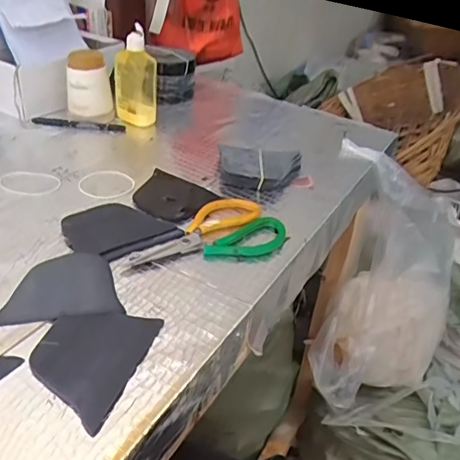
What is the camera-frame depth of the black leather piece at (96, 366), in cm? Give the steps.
Opposite edges: (162, 320), (90, 436)
Physical size across the line of sight ≈ 11.6 cm
Size in the image = √((162 − 90)² + (436 − 320)²) = 137 px
Focal length ≈ 490 px
Distance = focal length × physical size ÷ size in the image = 490 × 11.6 ÷ 137 = 41.5 cm
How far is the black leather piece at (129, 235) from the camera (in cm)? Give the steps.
Opposite edges: (61, 220), (182, 235)
Physical size across the line of sight ≈ 14.2 cm
Size in the image = √((182 − 61)² + (235 − 220)²) = 122 px
Distance = focal length × physical size ÷ size in the image = 490 × 14.2 ÷ 122 = 57.0 cm
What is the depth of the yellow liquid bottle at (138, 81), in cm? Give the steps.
Opposite edges: (135, 22), (135, 126)
Physical size across the line of sight ≈ 16.7 cm
Size in the image = 126 − 22 = 104 px
Distance = focal length × physical size ÷ size in the image = 490 × 16.7 ÷ 104 = 78.7 cm
